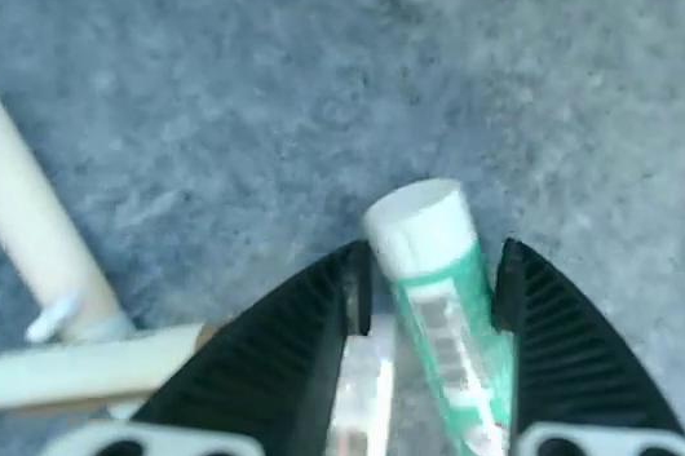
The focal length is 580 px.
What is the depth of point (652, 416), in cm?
8.2
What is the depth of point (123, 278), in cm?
12.7
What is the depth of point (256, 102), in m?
0.12
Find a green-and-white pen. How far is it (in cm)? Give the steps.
Pixel: (431, 280)
Endpoints: (411, 337), (490, 310)
Span in the image = sqrt((490 - 411)**2 + (337 - 310)**2) = 83 px
Real span ~ 1.7 cm
Distance from the camera = focal length * real span / span in the image = 580 * 1.7 / 83 = 11.9 cm
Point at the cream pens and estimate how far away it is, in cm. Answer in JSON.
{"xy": [36, 215], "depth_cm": 11.6}
